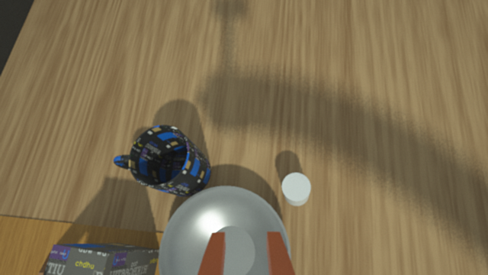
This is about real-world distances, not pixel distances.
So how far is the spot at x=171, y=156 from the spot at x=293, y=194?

around 7 in

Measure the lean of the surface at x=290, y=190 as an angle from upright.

around 90°

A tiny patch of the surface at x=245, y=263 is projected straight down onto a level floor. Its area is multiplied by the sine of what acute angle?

around 90°

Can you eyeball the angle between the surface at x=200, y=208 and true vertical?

around 45°

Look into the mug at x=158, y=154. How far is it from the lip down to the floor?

around 3 in

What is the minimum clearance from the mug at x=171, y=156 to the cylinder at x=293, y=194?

around 4 in

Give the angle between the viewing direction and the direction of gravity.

around 23°

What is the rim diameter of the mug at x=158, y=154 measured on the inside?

around 3 in

